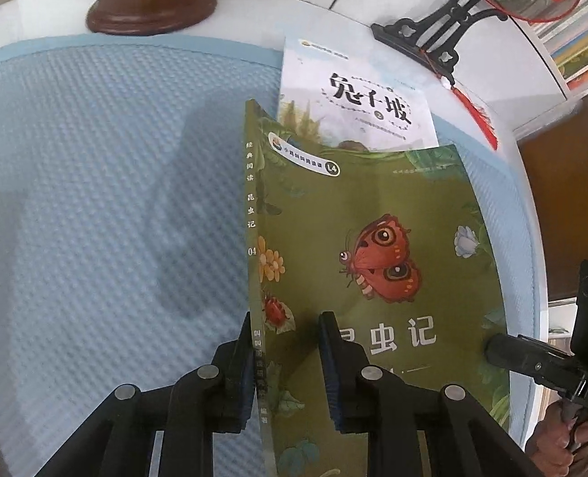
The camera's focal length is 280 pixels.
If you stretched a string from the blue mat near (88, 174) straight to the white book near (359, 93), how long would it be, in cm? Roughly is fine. Roughly 22 centimeters.
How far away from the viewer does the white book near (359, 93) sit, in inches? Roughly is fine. Its depth is about 9 inches.
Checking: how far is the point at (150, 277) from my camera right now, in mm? About 124 millimeters.
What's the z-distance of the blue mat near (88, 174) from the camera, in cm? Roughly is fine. About 12 centimeters from the camera.
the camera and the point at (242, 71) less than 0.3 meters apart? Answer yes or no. Yes
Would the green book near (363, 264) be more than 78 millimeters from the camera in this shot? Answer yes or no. Yes
